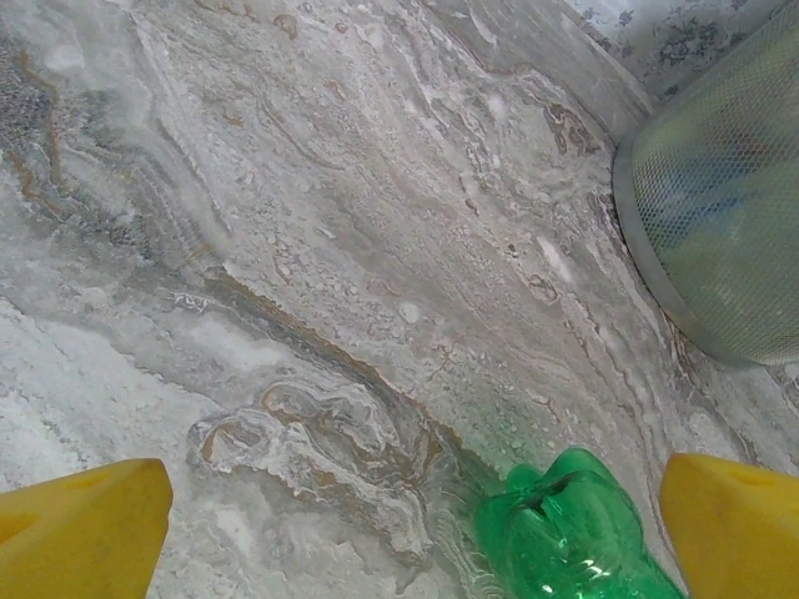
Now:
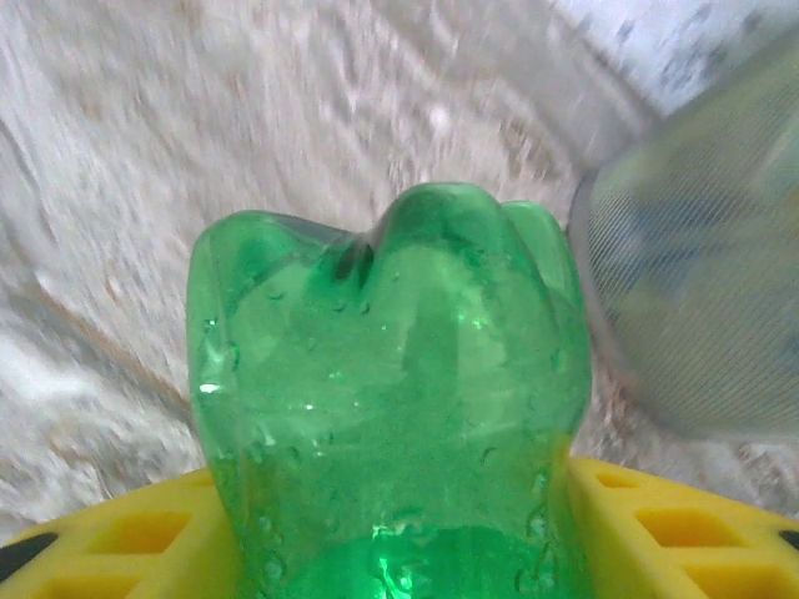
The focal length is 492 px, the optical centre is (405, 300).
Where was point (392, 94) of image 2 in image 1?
[456, 88]
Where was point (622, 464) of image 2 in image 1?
[689, 393]
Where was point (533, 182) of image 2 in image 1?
[578, 154]
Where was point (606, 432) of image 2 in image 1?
[675, 366]
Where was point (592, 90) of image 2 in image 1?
[606, 72]
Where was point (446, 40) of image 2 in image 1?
[487, 37]
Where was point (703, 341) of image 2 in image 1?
[755, 274]
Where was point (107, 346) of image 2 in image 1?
[289, 321]
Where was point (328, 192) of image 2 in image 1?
[426, 178]
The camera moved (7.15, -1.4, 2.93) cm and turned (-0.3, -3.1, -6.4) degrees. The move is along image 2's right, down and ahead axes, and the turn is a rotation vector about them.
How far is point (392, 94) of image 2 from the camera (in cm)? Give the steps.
In image 1: (456, 88)
Lens distortion: small
With the camera's turn undone = (456, 88) rotated by (0.3, 3.1, 6.4) degrees = (507, 92)
Disparity in x = 507 − 392 = 115 px
Pixels from centre = 507 − 405 = 102 px
Depth = (focal length × move right − pixels from centre × move ahead) ÷ disparity = (492 × 7.15 − 102 × 2.93) ÷ 115 = (3517.8 − 298.86) ÷ 115 = 3218.94 ÷ 115 = 28.0 cm
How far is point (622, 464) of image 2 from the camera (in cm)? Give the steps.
In image 1: (689, 393)
Lens distortion: small
With the camera's turn undone = (689, 393) rotated by (0.3, 3.1, 6.4) degrees = (713, 427)
Disparity in x = 713 − 622 = 91 px
Pixels from centre = 713 − 405 = 308 px
Depth = (focal length × move right − pixels from centre × move ahead) ÷ disparity = (492 × 7.15 − 308 × 2.93) ÷ 91 = (3517.8 − 902.44) ÷ 91 = 2615.36 ÷ 91 = 28.7 cm
